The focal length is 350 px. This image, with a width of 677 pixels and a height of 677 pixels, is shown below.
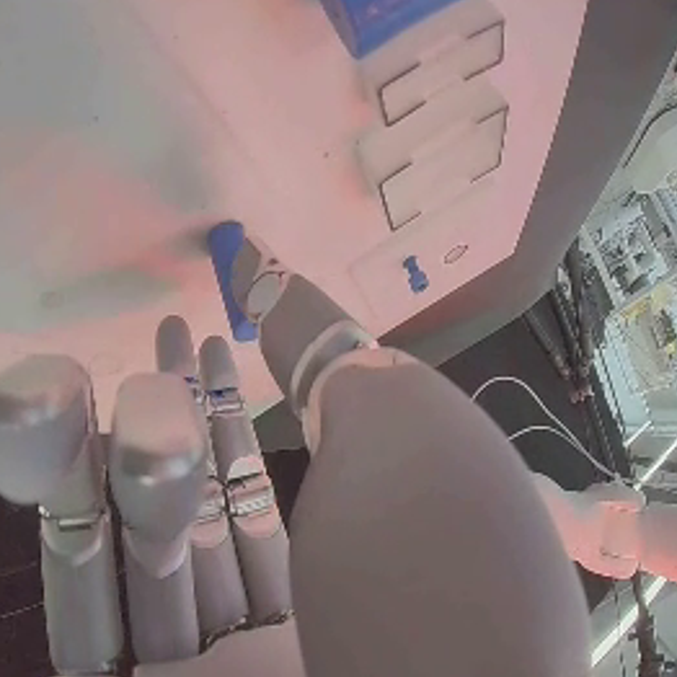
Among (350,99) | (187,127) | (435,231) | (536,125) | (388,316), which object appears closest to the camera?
(187,127)

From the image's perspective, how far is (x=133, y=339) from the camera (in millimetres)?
169

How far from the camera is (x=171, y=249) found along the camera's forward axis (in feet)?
0.443

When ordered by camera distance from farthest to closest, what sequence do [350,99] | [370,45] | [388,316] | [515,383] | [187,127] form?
1. [515,383]
2. [388,316]
3. [350,99]
4. [187,127]
5. [370,45]

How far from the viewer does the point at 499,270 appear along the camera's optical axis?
0.389 metres

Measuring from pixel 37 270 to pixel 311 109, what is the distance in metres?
0.113

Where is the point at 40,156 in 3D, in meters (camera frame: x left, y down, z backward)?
(0.082, -0.046, -0.073)

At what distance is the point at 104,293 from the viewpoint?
130 millimetres

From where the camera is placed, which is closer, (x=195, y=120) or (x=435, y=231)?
(x=195, y=120)

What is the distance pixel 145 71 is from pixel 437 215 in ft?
0.601

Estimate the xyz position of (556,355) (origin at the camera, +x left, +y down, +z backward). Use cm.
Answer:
(-49.9, 1.4, -71.5)

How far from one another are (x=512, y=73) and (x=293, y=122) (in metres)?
0.110

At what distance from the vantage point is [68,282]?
113 mm

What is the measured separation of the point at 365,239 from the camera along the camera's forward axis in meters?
0.211

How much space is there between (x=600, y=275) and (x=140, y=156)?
350.3 cm

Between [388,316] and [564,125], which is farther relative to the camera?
[388,316]

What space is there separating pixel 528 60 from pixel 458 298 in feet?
0.924

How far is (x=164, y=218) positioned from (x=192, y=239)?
18 millimetres

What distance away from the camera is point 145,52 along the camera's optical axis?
7.5 centimetres

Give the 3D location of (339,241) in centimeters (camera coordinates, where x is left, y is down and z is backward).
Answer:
(-0.1, -4.5, -20.1)

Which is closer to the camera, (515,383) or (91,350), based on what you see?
(91,350)

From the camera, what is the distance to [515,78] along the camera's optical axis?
0.149 metres

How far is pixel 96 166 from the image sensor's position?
0.292 feet
